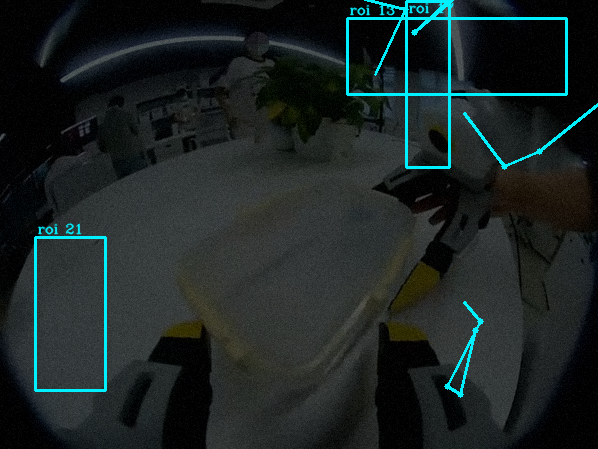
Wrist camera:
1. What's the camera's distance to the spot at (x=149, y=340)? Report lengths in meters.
0.120 metres
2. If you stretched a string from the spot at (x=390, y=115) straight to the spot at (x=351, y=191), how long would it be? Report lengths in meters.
4.889 metres
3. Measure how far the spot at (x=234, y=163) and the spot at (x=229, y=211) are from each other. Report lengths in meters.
0.311 metres
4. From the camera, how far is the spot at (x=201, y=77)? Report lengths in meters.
3.813 metres
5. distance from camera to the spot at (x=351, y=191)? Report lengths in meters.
0.199 metres
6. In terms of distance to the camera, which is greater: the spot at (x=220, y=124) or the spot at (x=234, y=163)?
the spot at (x=220, y=124)
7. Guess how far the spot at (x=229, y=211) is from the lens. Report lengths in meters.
0.302 metres
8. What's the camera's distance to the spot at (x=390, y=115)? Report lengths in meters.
3.672 metres
